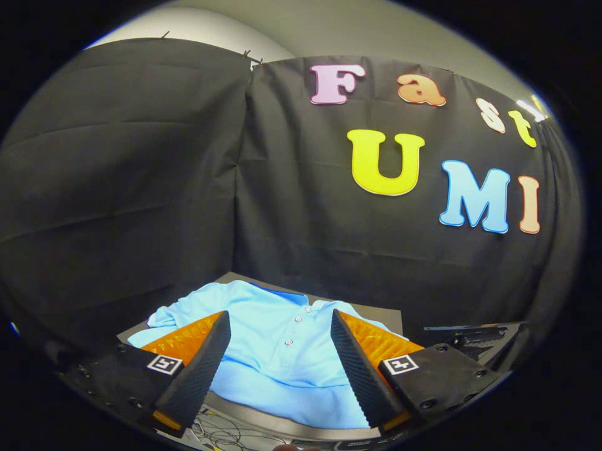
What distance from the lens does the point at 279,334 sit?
0.731 feet

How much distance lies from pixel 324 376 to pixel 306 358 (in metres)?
0.04

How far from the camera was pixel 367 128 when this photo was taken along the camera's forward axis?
0.77m

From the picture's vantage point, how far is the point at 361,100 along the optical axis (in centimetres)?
74.8

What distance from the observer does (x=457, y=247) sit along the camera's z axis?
669mm

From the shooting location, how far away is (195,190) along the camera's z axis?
69.7cm

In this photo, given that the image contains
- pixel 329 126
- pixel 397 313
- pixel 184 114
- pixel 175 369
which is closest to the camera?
pixel 175 369

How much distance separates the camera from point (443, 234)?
27.56 inches

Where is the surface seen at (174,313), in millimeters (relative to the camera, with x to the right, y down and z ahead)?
(-175, 141, 222)

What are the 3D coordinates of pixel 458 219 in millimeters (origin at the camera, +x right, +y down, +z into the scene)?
(653, -38, 662)

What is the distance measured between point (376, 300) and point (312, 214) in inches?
20.71

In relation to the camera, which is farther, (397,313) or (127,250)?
(127,250)

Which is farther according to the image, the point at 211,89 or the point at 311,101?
the point at 311,101

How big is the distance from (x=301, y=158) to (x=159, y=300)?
901 millimetres

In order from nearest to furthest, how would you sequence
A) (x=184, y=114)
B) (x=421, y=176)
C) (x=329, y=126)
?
(x=184, y=114) → (x=421, y=176) → (x=329, y=126)

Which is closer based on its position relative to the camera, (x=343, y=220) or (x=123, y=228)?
(x=123, y=228)

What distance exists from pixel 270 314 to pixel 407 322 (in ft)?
2.70

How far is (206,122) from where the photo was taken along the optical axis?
2.172ft

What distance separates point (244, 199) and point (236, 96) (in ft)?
1.89

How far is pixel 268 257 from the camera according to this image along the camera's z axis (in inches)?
34.88

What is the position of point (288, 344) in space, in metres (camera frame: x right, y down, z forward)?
(-0.013, 0.164, 0.207)

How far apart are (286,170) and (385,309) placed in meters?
0.70

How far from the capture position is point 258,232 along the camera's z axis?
864 millimetres
